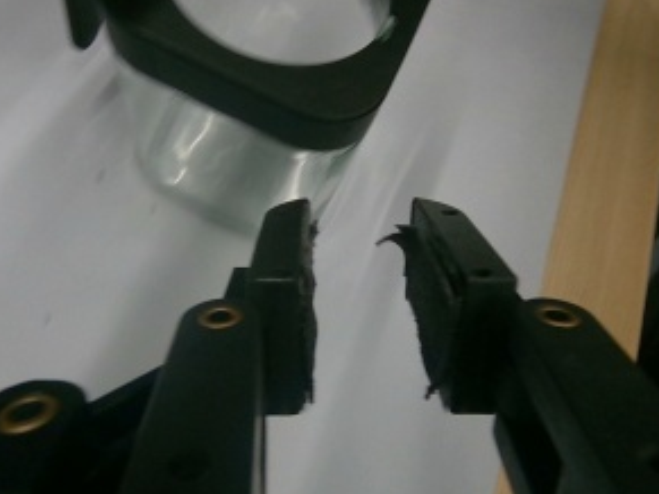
The spot at pixel (646, 214) is at a depth of 254 mm.
The camera sees the spot at pixel (28, 30) at a depth of 197 mm.
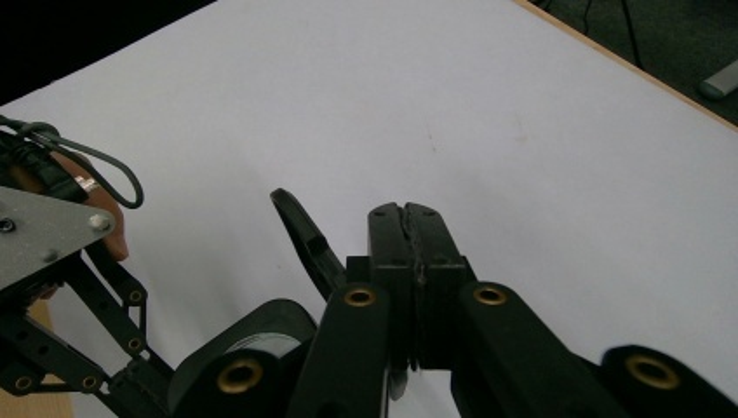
The spot at pixel (201, 60) is at a depth of 402 mm.
The camera sees the spot at pixel (465, 239) at a depth of 278 mm.
